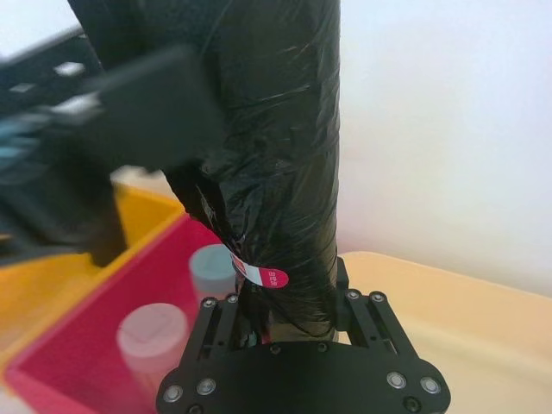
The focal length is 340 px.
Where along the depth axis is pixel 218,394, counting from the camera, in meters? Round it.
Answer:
From the lens, pixel 218,394 is about 0.10 m away.
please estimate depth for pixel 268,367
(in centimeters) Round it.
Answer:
Looking through the camera, pixel 268,367 is about 11 cm away.
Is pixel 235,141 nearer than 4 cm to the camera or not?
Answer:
no
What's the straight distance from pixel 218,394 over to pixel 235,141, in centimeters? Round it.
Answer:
The distance of pixel 218,394 from pixel 235,141 is about 7 cm.
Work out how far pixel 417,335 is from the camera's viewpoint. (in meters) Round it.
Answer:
The estimated depth of pixel 417,335 from the camera is 0.36 m.
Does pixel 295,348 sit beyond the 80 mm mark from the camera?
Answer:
yes
